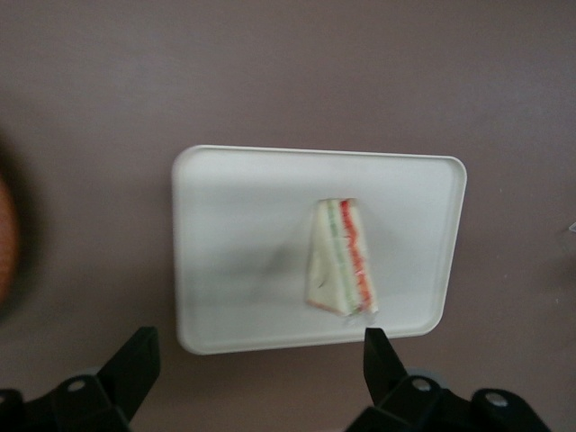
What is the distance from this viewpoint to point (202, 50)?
1.218 ft

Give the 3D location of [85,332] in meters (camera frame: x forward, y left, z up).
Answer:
(0.417, 0.246, -0.135)

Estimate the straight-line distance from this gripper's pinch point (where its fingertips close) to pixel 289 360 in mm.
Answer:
358

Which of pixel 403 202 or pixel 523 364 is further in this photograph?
pixel 523 364

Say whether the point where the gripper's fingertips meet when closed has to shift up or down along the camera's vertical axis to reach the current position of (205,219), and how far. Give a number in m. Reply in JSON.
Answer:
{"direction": "up", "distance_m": 0.054}

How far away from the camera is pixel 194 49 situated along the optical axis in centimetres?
36.9

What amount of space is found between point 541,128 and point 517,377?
41.9 cm

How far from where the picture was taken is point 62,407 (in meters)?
0.096

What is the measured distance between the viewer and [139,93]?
1.207 feet

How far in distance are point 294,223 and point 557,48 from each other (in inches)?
16.52

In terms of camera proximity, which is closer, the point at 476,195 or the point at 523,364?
the point at 476,195

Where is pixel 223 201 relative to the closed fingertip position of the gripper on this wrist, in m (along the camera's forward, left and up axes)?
(0.250, 0.067, 0.076)

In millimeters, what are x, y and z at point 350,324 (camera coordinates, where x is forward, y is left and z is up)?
(497, -86, -148)

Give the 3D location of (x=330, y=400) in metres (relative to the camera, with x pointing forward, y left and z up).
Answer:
(0.525, -0.061, -0.271)

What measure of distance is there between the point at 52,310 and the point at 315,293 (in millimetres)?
310

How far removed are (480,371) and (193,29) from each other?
0.651 meters

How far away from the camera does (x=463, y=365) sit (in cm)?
56.7

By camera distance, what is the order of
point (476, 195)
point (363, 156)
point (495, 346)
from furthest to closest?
1. point (495, 346)
2. point (476, 195)
3. point (363, 156)

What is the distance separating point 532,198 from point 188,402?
1.878ft

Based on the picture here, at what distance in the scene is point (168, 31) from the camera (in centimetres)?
36.0

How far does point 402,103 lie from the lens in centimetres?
43.4

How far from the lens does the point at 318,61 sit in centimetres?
39.9

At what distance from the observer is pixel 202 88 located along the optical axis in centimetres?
38.0

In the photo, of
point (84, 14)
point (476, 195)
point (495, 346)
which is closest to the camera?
point (84, 14)

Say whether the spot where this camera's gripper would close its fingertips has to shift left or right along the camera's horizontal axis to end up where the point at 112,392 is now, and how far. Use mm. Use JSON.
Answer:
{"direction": "left", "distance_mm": 46}

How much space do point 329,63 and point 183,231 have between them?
0.260 metres

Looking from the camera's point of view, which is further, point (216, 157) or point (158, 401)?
point (158, 401)
